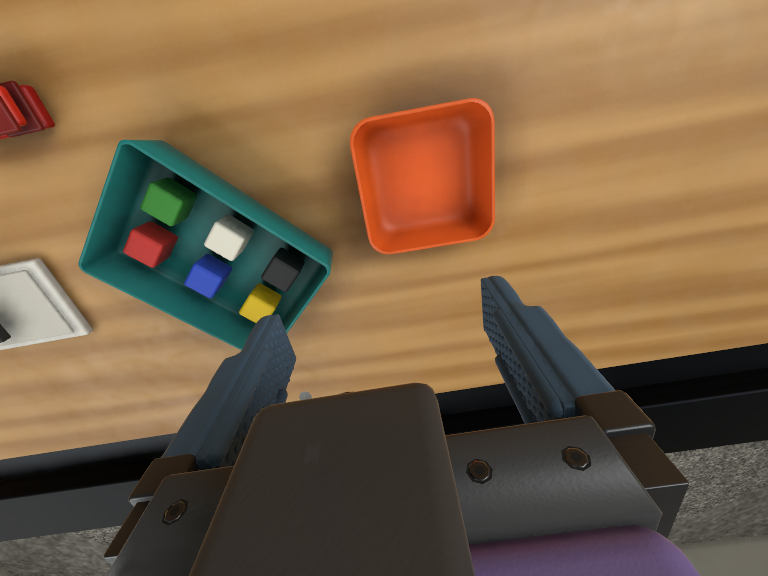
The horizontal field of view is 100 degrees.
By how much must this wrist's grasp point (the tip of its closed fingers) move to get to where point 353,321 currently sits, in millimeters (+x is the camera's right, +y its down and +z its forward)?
(-34, 22, 207)

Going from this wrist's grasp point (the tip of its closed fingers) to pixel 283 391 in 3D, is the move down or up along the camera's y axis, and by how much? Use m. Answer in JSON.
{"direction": "down", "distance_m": 0.029}

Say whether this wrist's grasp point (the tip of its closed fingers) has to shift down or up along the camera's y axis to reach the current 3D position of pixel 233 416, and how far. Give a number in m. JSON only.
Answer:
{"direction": "down", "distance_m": 0.024}

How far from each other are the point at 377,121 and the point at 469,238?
0.12 metres

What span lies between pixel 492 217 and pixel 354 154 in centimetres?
12.5

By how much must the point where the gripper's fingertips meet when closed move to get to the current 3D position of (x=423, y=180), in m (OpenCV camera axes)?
(0.036, -0.112, 0.134)

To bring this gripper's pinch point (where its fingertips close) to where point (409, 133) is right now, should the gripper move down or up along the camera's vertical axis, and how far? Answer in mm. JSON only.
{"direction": "up", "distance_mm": 146}

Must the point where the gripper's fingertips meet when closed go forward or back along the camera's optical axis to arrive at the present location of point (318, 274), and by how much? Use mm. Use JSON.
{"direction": "forward", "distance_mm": 165}

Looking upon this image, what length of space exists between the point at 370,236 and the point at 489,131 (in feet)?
0.41

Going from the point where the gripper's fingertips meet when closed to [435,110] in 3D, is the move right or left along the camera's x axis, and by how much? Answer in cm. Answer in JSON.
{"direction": "right", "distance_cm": 3.9}

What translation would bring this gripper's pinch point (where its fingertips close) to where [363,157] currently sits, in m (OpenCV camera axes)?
(-0.017, -0.125, 0.113)

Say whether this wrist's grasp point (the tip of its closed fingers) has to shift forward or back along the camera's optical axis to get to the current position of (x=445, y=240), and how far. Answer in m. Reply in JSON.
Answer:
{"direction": "forward", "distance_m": 0.131}

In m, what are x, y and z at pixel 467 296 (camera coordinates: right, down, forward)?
(0.090, 0.009, 0.352)

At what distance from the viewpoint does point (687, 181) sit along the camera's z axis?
0.30m

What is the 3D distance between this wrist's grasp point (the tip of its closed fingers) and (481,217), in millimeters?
178

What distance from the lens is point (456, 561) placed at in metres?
0.03

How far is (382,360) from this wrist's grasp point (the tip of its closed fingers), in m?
0.24

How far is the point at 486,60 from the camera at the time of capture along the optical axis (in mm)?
253

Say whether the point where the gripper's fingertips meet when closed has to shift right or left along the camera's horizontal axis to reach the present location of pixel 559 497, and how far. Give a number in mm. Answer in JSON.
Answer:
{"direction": "right", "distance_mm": 30}

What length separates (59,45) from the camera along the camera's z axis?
9.60 inches
